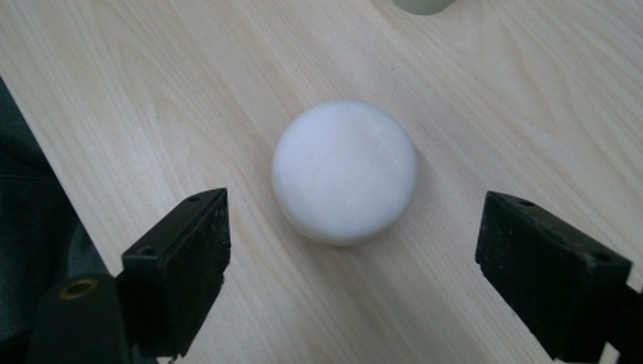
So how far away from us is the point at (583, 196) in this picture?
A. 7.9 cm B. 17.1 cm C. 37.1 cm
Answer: B. 17.1 cm
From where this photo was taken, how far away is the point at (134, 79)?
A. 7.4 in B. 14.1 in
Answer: A. 7.4 in
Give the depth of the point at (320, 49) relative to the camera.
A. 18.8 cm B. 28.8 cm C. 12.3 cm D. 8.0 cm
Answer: A. 18.8 cm
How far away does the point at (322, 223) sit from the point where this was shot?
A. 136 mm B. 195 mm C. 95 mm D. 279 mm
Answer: A. 136 mm
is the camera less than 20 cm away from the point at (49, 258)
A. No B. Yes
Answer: A. No
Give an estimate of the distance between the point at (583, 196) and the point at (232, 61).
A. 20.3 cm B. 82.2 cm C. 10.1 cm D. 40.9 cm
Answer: A. 20.3 cm
